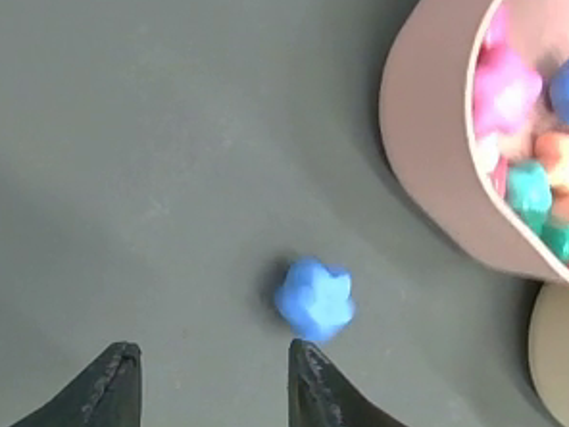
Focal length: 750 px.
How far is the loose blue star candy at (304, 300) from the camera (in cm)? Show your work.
True size ≈ 2.3 cm
Opposite edges: (273, 300), (352, 300)
Size in the image = 352 - 273 = 79 px
Depth = focal length · true size / size in the image = 750 · 2.3 / 79 = 21.8 cm
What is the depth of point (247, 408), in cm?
22.1
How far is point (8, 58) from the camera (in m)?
0.180
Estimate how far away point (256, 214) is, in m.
0.215
